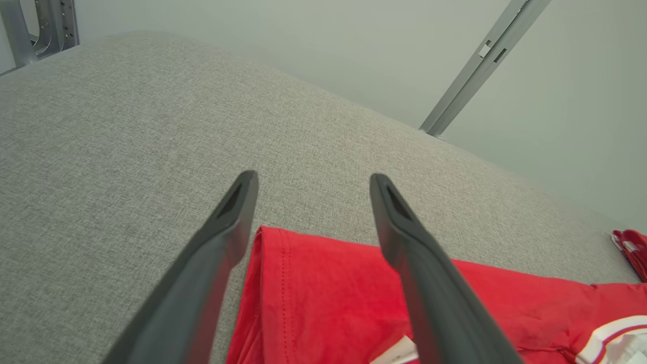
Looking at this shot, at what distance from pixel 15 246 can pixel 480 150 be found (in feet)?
2.910

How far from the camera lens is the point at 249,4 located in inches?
22.03

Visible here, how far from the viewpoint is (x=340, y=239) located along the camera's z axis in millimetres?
219

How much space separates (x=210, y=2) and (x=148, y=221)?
571 mm

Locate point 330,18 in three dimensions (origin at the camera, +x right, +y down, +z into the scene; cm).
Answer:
(1.7, -34.2, 57.5)

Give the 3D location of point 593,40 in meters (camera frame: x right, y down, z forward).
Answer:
(0.572, -0.298, 0.588)

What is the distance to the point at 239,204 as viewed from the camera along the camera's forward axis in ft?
0.294

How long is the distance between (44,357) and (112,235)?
0.064 meters

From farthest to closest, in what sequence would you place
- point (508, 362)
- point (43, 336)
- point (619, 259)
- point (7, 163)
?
point (619, 259) > point (7, 163) > point (43, 336) > point (508, 362)

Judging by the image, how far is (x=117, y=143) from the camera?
0.199 m

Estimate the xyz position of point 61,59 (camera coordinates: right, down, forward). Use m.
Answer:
(-0.251, -0.118, 0.242)

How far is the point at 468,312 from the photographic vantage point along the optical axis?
0.213ft

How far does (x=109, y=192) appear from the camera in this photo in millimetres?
173

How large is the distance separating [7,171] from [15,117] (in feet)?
0.181

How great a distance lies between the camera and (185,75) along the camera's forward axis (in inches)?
11.49

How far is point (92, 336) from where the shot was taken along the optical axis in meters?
0.128

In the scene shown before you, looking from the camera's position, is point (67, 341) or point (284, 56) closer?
point (67, 341)

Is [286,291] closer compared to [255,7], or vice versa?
[286,291]

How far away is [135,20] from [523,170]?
1062 mm

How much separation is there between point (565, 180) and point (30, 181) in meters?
1.091

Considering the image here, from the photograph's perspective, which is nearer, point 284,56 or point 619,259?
point 619,259

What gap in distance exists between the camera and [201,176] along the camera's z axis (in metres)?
0.208

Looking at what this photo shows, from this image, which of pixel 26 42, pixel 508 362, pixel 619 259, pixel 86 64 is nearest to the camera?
pixel 508 362
